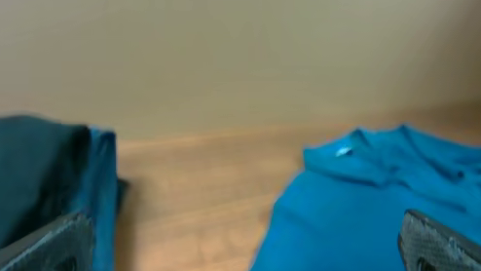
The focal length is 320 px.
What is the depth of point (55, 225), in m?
0.079
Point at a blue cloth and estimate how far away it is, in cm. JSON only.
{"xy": [95, 200], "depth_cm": 35.1}
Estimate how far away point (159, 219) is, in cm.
41.2
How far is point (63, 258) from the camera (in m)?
0.080
